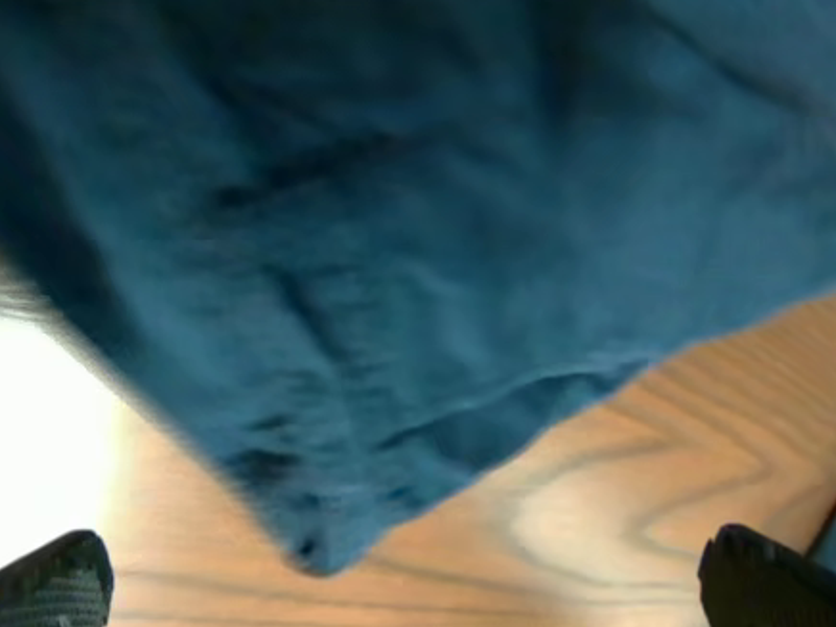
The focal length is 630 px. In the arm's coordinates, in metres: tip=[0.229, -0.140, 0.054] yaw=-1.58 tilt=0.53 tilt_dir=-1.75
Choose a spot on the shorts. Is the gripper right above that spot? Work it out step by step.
Shorts: at (367, 321)
Going straight down, the gripper lands at: (262, 361)
Error right in the image ≈ 0.027 m
Error up in the image ≈ 0.002 m
Image right, in the arm's axes = (cos(yaw), sin(yaw)) = (cos(-1.58), sin(-1.58)) = (-0.009, -1.000)
Image up, in the arm's axes = (-sin(yaw), cos(yaw)) = (1.000, -0.009)
Move = error right * image right + error up * image up = 0.027 * (-0.009, -1.000) + 0.002 * (1.000, -0.009) = (0.002, -0.027) m
New position = tip + move = (0.229, -0.140) + (0.002, -0.027) = (0.231, -0.167) m
Length of the move = sqrt(0.002^2 + (-0.027)^2) = 0.027 m
Lined up (within 0.02 m)? 0.027 >= 0.02, so no
